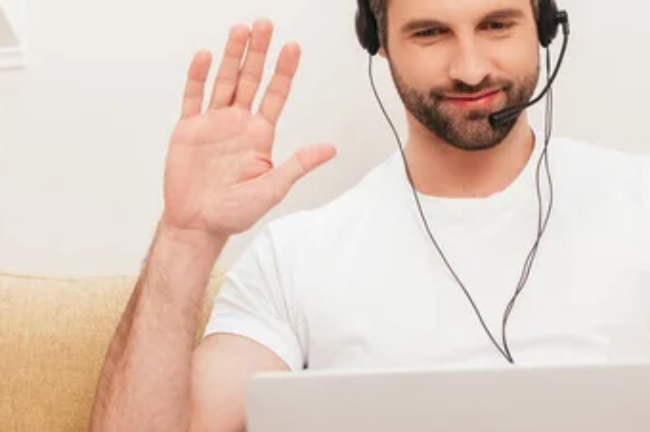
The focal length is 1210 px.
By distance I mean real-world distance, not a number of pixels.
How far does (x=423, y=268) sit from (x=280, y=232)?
0.21m

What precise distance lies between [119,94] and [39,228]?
0.86ft

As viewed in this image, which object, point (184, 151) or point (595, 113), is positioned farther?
point (595, 113)

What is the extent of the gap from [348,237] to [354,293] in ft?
0.29

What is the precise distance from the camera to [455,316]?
138cm

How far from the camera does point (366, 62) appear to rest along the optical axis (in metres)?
1.94

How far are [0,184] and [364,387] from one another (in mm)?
1292

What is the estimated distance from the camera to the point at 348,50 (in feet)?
6.38

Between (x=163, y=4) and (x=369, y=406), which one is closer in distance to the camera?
(x=369, y=406)

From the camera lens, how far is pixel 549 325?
1363 millimetres

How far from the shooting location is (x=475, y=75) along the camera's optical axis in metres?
1.41

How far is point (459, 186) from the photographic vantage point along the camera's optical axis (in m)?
1.51

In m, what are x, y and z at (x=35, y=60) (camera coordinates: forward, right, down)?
(2.01, -0.49, -0.26)

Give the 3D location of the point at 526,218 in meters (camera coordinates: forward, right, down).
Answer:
(1.45, 0.24, 0.00)

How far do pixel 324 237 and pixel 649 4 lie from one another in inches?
28.5

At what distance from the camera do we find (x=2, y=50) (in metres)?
2.00

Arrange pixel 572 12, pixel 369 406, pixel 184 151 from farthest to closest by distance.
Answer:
1. pixel 572 12
2. pixel 184 151
3. pixel 369 406

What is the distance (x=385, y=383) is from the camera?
0.87 meters

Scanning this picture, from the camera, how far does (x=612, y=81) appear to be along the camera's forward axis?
1.90 metres

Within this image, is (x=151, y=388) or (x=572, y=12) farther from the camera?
(x=572, y=12)

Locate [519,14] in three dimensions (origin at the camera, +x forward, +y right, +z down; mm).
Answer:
(1441, 229, -239)

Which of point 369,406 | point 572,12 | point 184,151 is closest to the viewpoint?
point 369,406

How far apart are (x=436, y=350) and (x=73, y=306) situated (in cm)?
44
